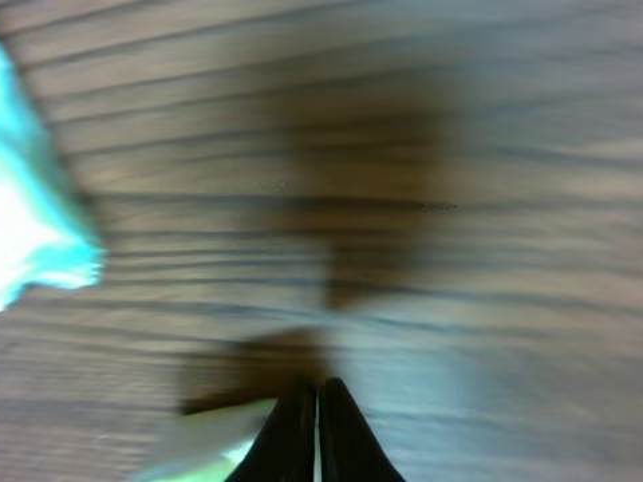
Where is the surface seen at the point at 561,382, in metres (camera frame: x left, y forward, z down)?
(-0.063, 0.114, 0.037)

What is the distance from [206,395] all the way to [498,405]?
0.083 meters

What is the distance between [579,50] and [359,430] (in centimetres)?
8.7

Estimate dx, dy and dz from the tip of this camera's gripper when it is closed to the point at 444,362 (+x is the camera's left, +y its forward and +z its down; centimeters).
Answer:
(-3.3, 2.1, -0.2)

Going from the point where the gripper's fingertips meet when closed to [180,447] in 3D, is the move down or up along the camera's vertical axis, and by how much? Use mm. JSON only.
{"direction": "down", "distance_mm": 28}

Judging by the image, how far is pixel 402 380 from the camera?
4.70 inches

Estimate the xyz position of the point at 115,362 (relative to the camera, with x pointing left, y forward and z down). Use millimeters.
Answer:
(62, 130, 36)

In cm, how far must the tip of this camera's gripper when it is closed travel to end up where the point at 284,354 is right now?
2.8

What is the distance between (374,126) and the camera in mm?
99

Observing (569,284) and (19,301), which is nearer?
(569,284)

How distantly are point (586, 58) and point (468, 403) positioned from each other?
89 millimetres

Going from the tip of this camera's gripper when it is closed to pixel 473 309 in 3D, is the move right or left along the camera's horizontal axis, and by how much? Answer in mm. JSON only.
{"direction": "right", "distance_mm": 39}

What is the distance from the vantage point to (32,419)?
0.465 feet

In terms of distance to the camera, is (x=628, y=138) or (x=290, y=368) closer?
(x=628, y=138)

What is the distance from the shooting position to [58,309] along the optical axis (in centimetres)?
12.7

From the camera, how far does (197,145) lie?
106mm

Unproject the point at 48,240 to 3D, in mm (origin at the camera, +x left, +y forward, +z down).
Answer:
(66, 105, 0)

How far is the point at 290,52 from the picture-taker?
0.097 meters

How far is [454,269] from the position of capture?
108 millimetres

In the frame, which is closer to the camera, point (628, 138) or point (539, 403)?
point (628, 138)

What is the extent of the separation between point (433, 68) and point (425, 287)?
0.052 metres

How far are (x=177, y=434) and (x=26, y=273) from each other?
0.064 metres

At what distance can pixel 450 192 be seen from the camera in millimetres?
102

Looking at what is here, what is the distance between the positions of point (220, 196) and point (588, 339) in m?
0.100

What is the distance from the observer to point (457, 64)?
0.093 meters
